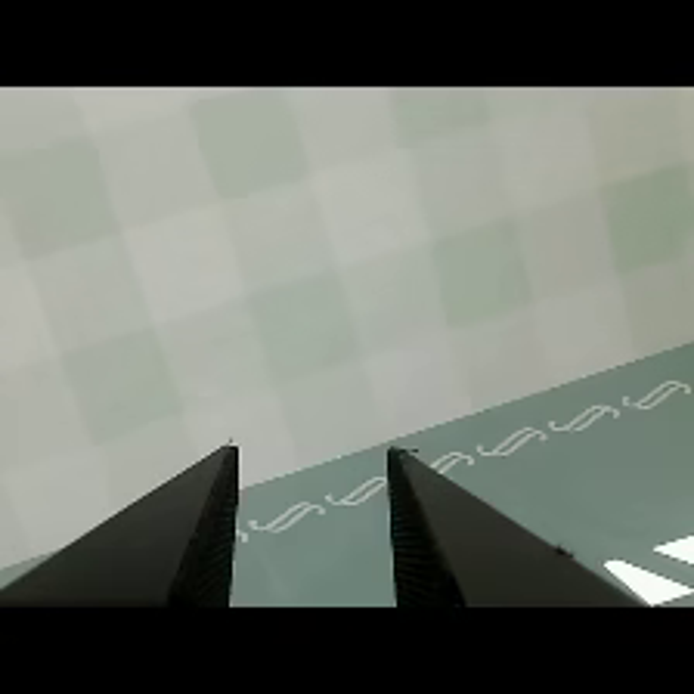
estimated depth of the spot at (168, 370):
0.30 metres
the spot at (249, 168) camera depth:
0.29 metres
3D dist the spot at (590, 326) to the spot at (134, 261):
0.19 metres
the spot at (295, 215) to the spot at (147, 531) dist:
0.23 metres
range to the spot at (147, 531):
0.08 metres
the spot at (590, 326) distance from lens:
0.32 metres
